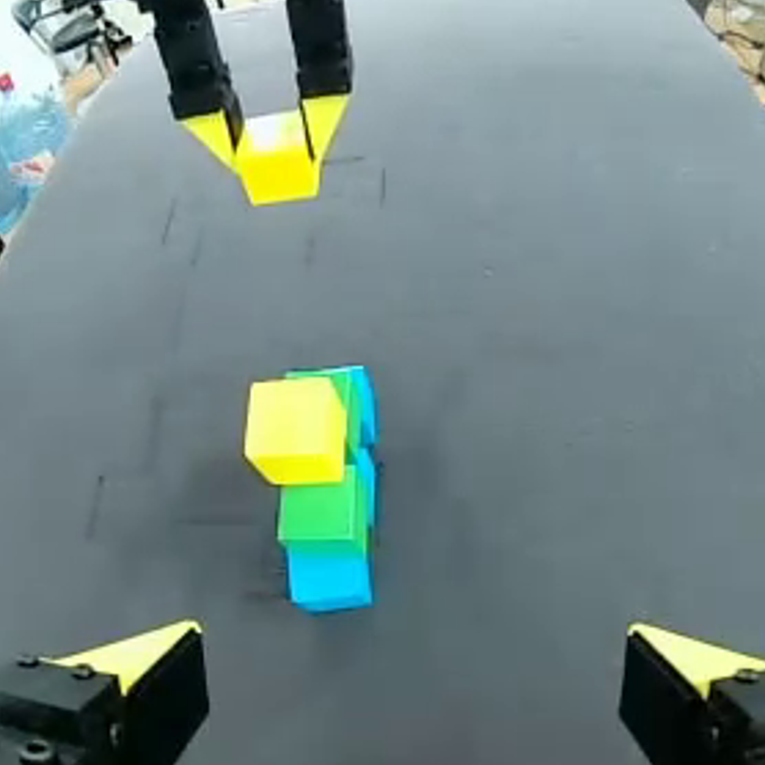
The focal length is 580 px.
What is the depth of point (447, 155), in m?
0.386
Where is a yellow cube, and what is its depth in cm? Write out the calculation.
Position in the image: (295, 425)
Edge pixels: (295, 381), (295, 482)
Apparent span = 482 - 381 = 101 px
Actual span: about 3.7 cm
Distance = focal length * actual span / apparent span = 580 * 3.7 / 101 = 21.2 cm
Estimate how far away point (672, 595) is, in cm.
24.5
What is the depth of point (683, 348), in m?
0.301
